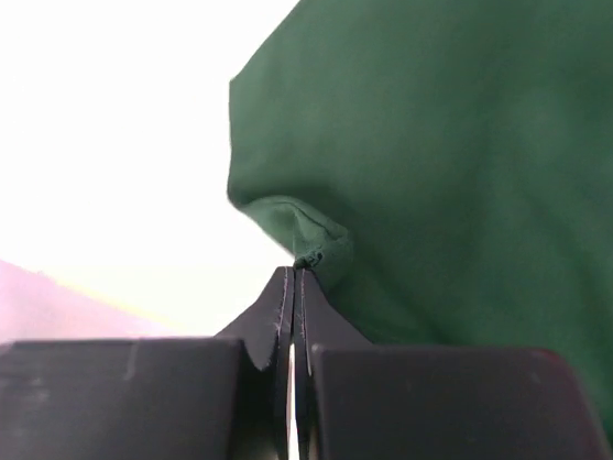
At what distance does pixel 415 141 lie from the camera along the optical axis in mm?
162

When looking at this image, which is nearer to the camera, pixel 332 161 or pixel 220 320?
pixel 332 161

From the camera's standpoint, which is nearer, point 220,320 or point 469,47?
point 469,47

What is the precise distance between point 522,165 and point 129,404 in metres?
0.153

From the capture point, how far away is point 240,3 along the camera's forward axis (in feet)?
0.655

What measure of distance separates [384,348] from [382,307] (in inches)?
5.77

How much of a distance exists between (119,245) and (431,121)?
0.719 ft

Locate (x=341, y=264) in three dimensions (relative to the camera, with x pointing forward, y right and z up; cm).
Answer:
(17.5, 1.4, -1.4)

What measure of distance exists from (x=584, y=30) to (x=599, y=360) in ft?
0.365

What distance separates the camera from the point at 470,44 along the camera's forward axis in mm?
148

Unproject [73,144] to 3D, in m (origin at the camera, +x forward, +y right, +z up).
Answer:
(0.284, -0.156, 0.057)

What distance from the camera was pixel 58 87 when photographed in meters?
0.278

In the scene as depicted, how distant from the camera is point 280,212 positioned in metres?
0.188

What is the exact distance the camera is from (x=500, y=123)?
0.151 metres

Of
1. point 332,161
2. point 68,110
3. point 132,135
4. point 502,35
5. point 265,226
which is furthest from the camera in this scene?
point 68,110

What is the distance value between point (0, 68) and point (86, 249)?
146 millimetres

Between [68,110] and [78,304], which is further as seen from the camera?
[78,304]

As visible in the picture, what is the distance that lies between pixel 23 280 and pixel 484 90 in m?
0.383

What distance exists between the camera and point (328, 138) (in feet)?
0.580

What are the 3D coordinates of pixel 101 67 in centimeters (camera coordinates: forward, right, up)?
(25.4, -12.3, 9.7)

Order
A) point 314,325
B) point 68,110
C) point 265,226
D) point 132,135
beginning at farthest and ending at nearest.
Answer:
1. point 68,110
2. point 132,135
3. point 265,226
4. point 314,325

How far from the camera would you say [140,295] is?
0.947 ft

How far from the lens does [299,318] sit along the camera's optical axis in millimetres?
96
